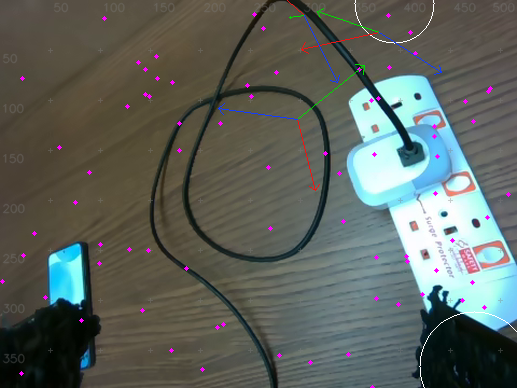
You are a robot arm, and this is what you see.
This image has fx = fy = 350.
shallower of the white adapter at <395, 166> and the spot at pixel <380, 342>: The white adapter at <395, 166>
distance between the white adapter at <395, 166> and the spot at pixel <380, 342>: 147 millimetres
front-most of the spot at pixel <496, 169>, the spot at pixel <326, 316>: The spot at pixel <496, 169>
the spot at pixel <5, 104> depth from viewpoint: 602 millimetres
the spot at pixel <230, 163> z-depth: 390 millimetres
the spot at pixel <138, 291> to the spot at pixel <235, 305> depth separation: 65 millimetres
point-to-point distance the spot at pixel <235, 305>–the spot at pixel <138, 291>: 138 millimetres
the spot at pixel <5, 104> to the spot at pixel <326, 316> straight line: 638 millimetres
